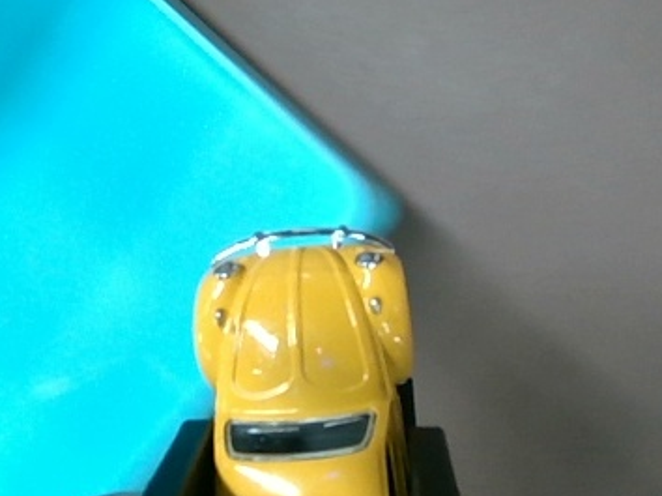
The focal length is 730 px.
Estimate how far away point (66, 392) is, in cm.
40.8
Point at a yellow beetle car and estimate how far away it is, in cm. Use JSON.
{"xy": [303, 343], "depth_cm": 15.1}
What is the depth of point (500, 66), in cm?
34.6
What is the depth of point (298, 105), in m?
0.372
